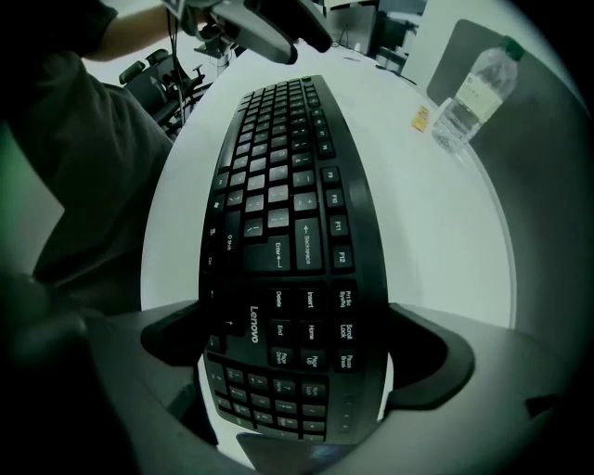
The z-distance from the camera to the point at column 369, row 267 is 9 cm.
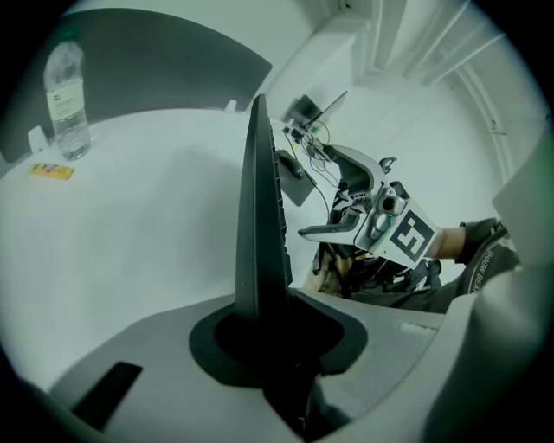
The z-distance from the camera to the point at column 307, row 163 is 60 cm.
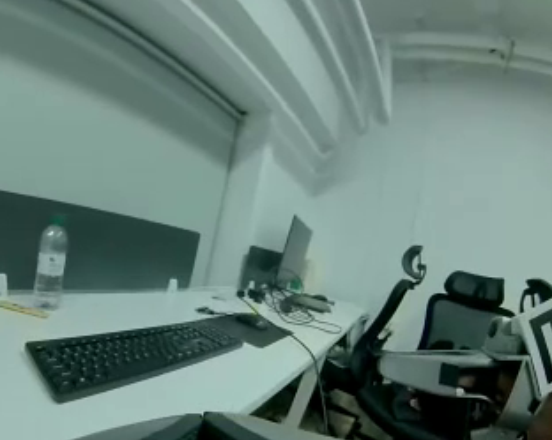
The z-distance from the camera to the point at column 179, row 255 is 96 cm.
